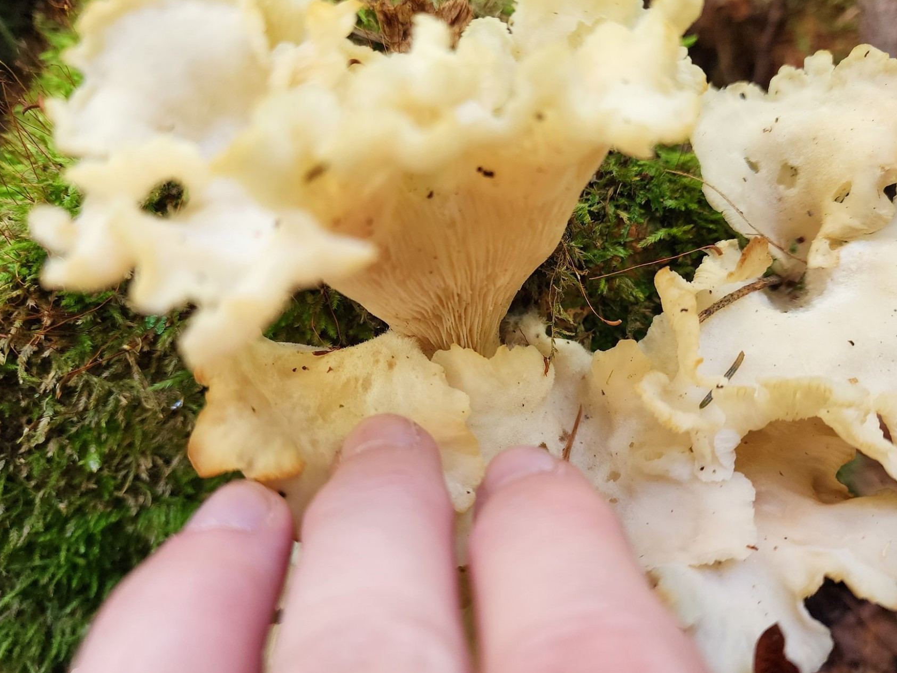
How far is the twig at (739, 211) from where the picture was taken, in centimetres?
about 11 centimetres
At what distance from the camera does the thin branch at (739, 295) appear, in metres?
about 0.11 metres
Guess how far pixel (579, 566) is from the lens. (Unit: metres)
about 0.08 metres
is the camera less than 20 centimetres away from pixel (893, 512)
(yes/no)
yes
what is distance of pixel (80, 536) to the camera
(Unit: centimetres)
about 11 centimetres
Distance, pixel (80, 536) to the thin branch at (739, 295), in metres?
about 0.10 metres
